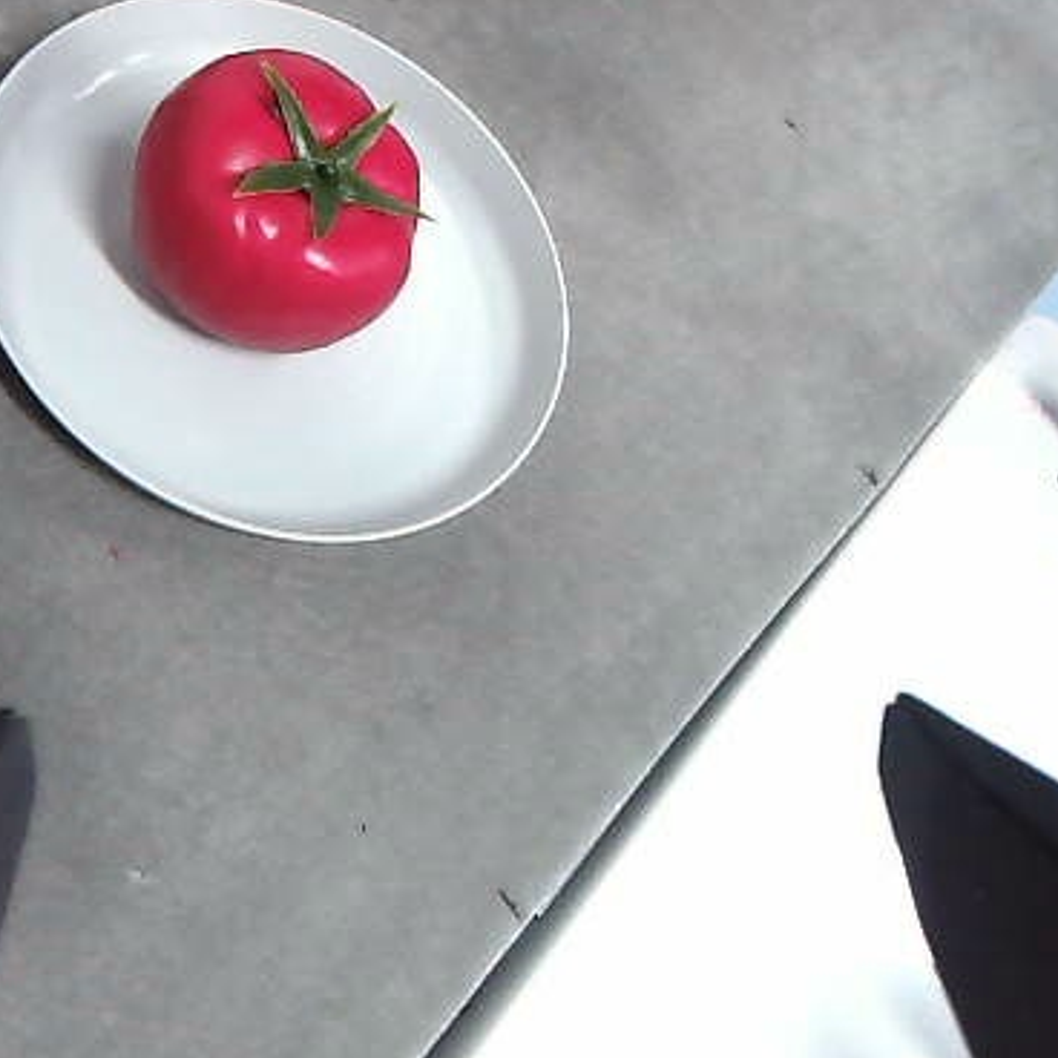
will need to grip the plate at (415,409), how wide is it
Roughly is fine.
about 19 centimetres
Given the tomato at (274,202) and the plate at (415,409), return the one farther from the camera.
the plate
